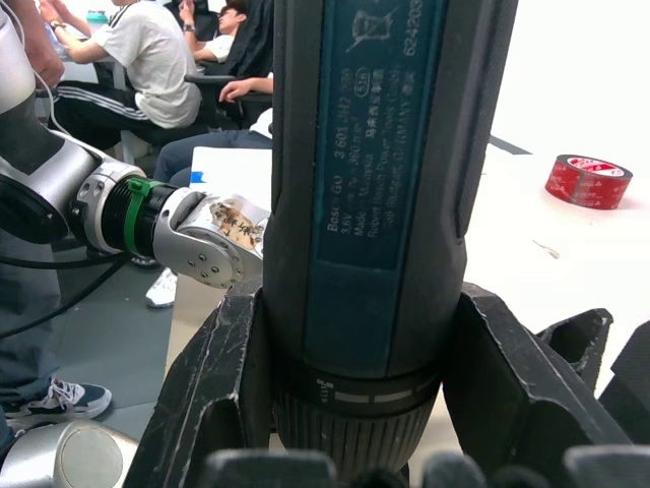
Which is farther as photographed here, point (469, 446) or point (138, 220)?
point (138, 220)

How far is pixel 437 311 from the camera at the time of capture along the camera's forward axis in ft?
0.22

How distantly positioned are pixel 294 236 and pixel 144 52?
5.950 feet

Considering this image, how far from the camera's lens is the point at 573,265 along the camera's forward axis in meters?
0.42

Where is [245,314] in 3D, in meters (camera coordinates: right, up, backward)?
(-0.014, -0.012, -0.070)

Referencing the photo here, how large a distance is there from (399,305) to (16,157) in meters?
0.28

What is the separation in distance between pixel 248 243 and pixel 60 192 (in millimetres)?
127

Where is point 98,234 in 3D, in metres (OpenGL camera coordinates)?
(-0.155, 0.008, -0.267)

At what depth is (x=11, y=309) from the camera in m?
0.73

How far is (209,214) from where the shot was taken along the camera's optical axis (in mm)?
261

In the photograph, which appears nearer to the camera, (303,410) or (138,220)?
(303,410)

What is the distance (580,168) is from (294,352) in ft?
2.22

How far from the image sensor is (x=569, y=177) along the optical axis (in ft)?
1.92

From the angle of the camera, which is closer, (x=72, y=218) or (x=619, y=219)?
(x=72, y=218)

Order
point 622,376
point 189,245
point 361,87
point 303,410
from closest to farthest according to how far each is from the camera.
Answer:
1. point 361,87
2. point 303,410
3. point 622,376
4. point 189,245

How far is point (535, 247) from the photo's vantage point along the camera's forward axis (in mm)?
455

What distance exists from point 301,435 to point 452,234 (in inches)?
2.05

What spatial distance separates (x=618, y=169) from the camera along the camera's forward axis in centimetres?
59.0

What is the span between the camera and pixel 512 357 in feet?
0.20

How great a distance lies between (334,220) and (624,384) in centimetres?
17.9

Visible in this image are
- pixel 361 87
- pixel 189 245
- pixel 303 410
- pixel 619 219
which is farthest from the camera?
pixel 619 219

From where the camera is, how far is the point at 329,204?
0.06 meters

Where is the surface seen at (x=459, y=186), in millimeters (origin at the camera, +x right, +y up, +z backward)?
(20, 9, -61)
